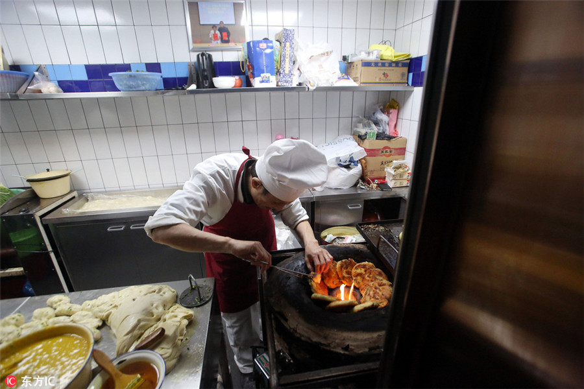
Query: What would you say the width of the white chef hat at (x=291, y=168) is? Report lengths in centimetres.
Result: 28.0 cm.
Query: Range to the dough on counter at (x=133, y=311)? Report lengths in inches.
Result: 41.2 in.
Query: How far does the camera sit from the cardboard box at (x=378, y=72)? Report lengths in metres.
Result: 2.291 m.
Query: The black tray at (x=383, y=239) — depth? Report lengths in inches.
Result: 49.3 in.
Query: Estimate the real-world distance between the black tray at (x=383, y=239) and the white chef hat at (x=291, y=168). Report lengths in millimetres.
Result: 468 mm.
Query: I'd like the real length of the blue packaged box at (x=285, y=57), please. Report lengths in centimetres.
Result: 39.8 cm.
